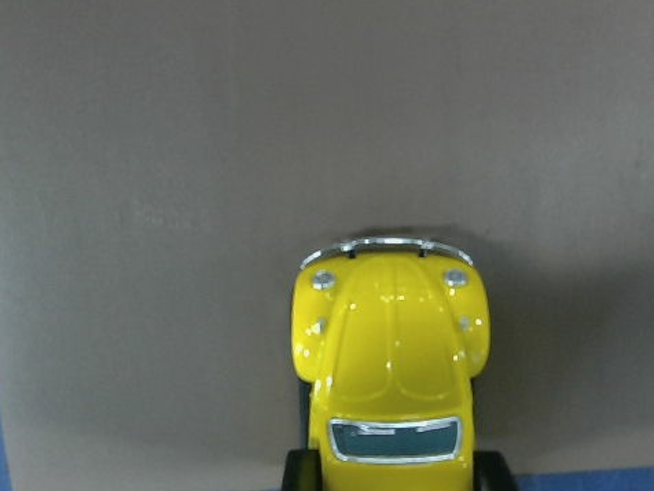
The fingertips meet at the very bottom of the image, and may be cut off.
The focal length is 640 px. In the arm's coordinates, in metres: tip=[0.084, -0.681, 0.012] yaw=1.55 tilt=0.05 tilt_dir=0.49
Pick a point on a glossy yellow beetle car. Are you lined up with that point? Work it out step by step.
Glossy yellow beetle car: pixel (390, 323)
Going straight down, the gripper lands at: (389, 463)
Error right in the image ~ -0.001 m
Error up in the image ~ 0.046 m
Image right, in the arm's axes = (cos(yaw), sin(yaw)) = (cos(1.55), sin(1.55)) = (0.021, 1.000)
Image up, in the arm's axes = (-sin(yaw), cos(yaw)) = (-1.000, 0.021)
Move = error right * image right + error up * image up = -0.001 * (0.021, 1.000) + 0.046 * (-1.000, 0.021) = (-0.046, 0.000) m
New position = tip + move = (0.084, -0.681) + (-0.046, 0.000) = (0.038, -0.681) m
Distance to move = sqrt((-0.046)**2 + 0.000**2) = 0.046 m
Lined up (within 0.02 m)? 0.046 >= 0.02, so no
